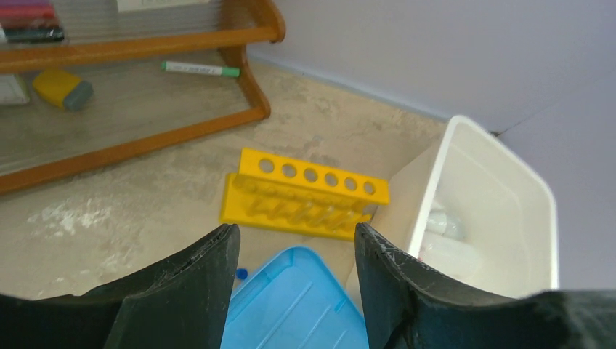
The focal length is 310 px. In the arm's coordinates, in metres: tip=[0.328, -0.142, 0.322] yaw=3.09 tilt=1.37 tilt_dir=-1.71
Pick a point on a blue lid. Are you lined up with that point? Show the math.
Blue lid: at (293, 310)
Going straight down, the gripper lands at: (205, 304)
Offset right in the picture ≈ 0.089 m
Offset up in the picture ≈ -0.010 m
Picture right, in the arm's axes = (cos(yaw), sin(yaw)) = (cos(3.09), sin(3.09)) = (-0.999, 0.052)
Picture up, in the arm's axes = (-sin(yaw), cos(yaw)) = (-0.052, -0.999)
Move = offset right · picture right + offset up · picture up = 0.089 · (-0.999, 0.052) + (-0.010) · (-0.052, -0.999) = (-0.088, 0.015) m
Target = tip + move = (0.328, -0.142) + (-0.088, 0.015) = (0.240, -0.127) m
Distance to move = √((-0.088)² + 0.015²) = 0.089 m
Lined up (within 0.02 m)? 0.089 ≥ 0.02, so no
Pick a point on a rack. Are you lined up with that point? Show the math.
Rack: at (155, 109)
Going straight down, the gripper lands at: (205, 304)
Offset right in the picture ≈ -0.121 m
Offset up in the picture ≈ 0.269 m
Picture right, in the arm's axes = (cos(yaw), sin(yaw)) = (cos(3.09), sin(3.09)) = (-0.999, 0.052)
Picture up, in the arm's axes = (-sin(yaw), cos(yaw)) = (-0.052, -0.999)
Move = offset right · picture right + offset up · picture up = -0.121 · (-0.999, 0.052) + 0.269 · (-0.052, -0.999) = (0.107, -0.275) m
Target = tip + move = (0.328, -0.142) + (0.107, -0.275) = (0.435, -0.417) m
Distance to move = √(0.107² + (-0.275)²) = 0.295 m
Lined up (within 0.02 m)? 0.295 ≥ 0.02, so no
